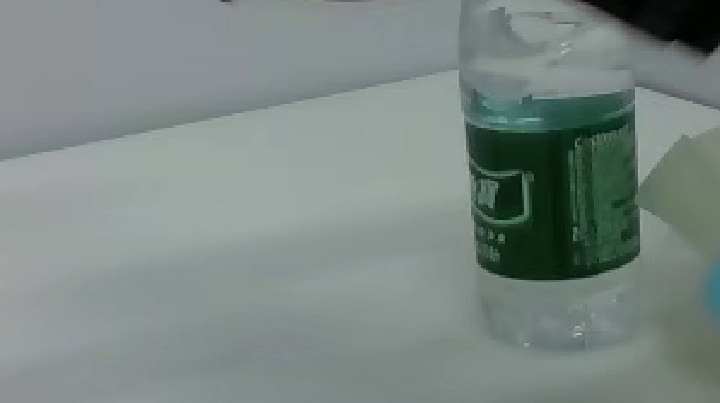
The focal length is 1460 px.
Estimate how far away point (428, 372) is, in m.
0.511
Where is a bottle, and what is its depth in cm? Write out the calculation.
Pixel: (544, 66)
Edge pixels: (470, 165), (637, 159)
Size in pixels = √((637 - 470)² + (165 - 159)²) = 167 px
Real size ≈ 5.6 cm
Distance = focal length × real size / size in pixels = 1460 × 5.6 / 167 = 49.0 cm
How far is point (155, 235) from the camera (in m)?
0.686
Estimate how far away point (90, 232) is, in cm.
69.5
